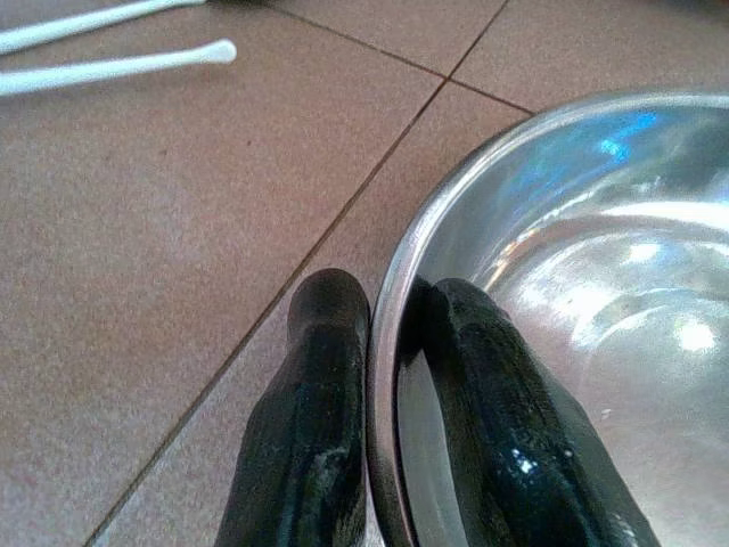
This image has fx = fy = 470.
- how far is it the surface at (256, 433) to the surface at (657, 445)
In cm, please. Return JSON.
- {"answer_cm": 10}
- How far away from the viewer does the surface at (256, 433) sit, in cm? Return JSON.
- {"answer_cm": 6}
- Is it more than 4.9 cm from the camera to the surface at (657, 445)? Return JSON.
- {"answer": true}
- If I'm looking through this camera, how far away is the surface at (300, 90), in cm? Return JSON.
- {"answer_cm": 17}
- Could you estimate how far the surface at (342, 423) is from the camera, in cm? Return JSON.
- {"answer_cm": 6}
